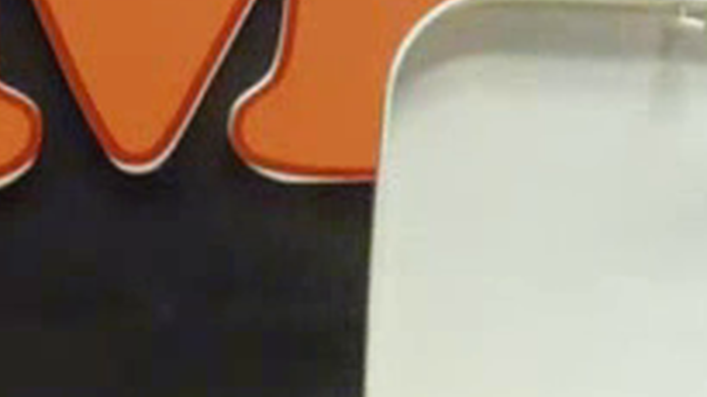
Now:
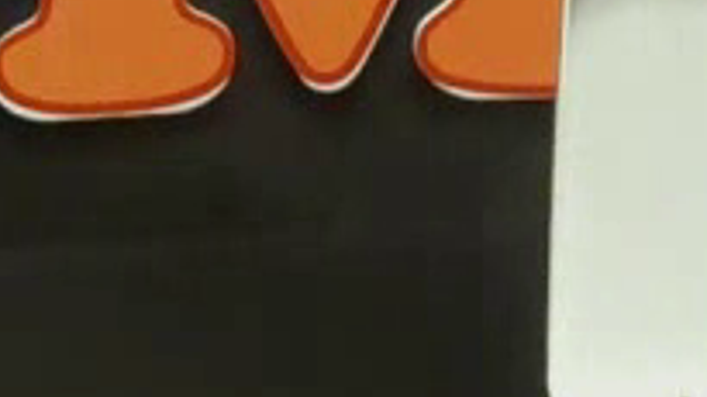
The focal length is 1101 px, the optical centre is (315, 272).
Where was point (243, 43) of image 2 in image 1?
[49, 120]
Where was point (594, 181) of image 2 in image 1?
[415, 271]
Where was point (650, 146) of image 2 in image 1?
[477, 237]
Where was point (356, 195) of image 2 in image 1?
[160, 282]
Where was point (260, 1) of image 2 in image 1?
[69, 77]
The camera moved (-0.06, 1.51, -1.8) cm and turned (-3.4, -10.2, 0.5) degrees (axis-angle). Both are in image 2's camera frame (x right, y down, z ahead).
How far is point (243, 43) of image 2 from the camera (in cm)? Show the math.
Match in image 1: (49, 120)
Lens distortion: too large to triangulate
Estimated depth ≈ 52.6 cm
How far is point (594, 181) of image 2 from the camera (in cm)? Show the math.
Match in image 1: (415, 271)
Lens distortion: too large to triangulate
Estimated depth ≈ 33.3 cm
